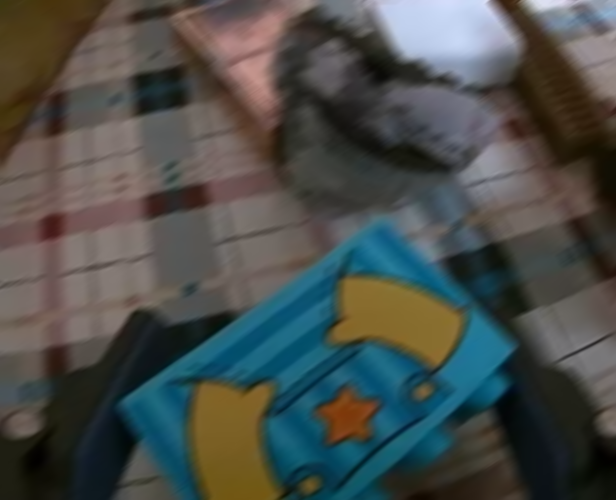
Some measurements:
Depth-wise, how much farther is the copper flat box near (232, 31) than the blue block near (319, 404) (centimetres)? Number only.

9.3

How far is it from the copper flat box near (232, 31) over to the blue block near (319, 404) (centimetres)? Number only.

14.4

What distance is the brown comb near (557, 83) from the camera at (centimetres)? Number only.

18.0

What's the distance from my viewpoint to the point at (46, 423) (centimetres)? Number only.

7.9

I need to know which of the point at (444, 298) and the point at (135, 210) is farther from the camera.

point at (135, 210)

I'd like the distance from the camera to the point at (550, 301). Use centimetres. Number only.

14.6

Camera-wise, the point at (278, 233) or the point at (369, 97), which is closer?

point at (369, 97)

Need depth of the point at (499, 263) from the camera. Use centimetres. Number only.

15.3

